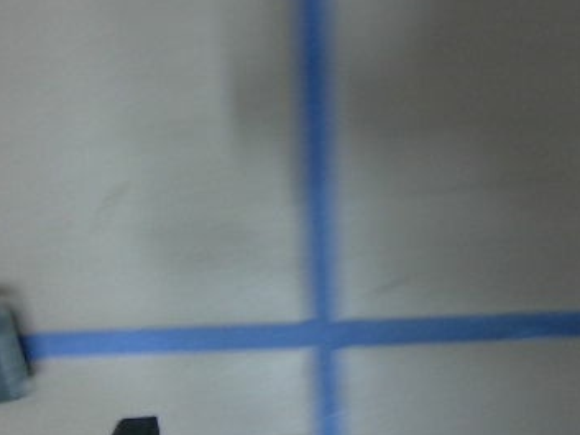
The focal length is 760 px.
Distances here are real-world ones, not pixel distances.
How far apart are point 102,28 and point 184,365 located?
0.391 feet

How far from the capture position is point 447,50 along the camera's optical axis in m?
0.233

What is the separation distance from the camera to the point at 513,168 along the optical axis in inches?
9.62

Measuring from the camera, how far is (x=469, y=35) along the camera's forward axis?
232 mm

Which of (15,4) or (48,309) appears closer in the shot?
(15,4)

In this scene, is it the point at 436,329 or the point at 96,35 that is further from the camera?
the point at 436,329

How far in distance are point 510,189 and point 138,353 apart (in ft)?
0.460

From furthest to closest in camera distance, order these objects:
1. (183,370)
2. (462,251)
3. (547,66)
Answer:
(183,370), (462,251), (547,66)

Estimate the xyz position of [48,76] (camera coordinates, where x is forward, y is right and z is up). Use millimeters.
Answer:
(246, -77, 46)

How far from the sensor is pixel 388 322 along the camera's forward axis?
0.871ft

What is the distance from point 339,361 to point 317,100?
0.093m

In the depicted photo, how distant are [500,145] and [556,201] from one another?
0.089 feet

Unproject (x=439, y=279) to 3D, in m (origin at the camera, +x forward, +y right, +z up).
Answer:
(0.259, 0.051, -0.021)

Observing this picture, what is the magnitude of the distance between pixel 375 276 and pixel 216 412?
7.7 centimetres

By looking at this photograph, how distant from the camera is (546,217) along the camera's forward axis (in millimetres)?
249

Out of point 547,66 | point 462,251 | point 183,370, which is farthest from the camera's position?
point 183,370

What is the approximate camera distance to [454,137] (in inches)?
9.54

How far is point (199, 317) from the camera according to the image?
269 mm

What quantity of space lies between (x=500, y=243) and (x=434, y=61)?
0.066 metres

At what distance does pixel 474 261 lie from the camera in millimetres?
256

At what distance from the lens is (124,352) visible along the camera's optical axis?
10.83 inches

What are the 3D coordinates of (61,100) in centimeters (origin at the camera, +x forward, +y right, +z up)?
(24.8, -7.4, 3.8)

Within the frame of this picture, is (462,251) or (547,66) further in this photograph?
(462,251)
